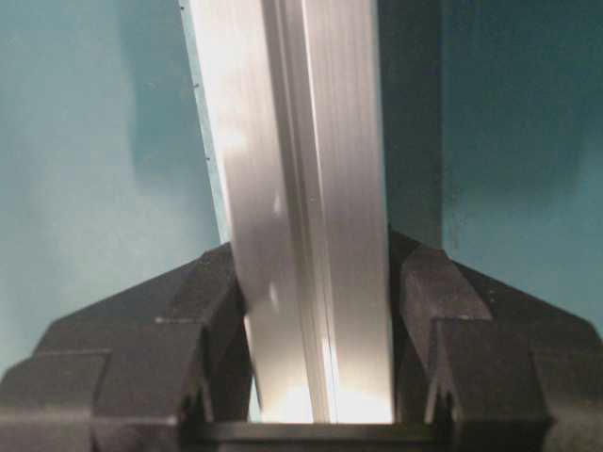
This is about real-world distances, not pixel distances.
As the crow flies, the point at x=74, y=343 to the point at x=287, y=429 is 32 millimeters.
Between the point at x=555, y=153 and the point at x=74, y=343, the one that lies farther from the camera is the point at x=555, y=153.
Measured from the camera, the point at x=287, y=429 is 74 millimeters away.
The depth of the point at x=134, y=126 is 164 millimeters.
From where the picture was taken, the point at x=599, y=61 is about 156 millimeters away.
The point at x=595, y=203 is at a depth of 173 millimeters.
